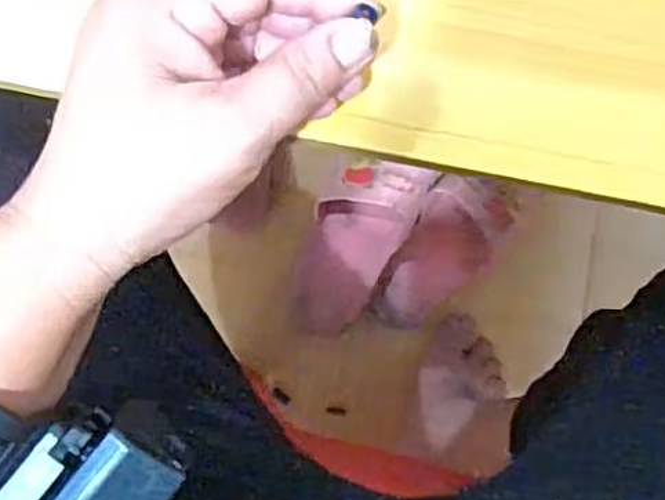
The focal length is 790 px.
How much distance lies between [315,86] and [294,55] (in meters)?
0.011

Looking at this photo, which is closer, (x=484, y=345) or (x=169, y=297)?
(x=169, y=297)

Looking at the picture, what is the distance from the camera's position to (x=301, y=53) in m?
0.240

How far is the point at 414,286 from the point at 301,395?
148 millimetres

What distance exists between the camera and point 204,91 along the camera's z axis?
0.231 m

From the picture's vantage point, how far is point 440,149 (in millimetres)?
292

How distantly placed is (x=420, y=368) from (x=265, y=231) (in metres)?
0.193

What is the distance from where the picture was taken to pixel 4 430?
0.237 m

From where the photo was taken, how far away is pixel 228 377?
1.290 feet

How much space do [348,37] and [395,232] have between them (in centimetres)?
51.0

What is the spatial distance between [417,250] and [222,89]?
20.88 inches

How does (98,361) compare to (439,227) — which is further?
(439,227)

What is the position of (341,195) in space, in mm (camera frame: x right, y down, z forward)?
(8, -51, 732)

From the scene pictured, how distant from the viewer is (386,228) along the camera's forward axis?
0.751m

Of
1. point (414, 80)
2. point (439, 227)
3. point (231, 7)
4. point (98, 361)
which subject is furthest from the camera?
point (439, 227)

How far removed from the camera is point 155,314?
38.7 cm

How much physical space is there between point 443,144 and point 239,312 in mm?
495

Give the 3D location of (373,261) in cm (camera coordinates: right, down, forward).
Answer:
(3.9, 1.0, 75.7)

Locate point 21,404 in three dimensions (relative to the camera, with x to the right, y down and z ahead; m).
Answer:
(-0.091, 0.044, 0.238)

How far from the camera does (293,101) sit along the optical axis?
0.239m

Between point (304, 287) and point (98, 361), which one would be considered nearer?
point (98, 361)

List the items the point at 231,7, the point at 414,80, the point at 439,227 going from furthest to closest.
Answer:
the point at 439,227
the point at 414,80
the point at 231,7

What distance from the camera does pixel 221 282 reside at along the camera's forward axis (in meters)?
0.754
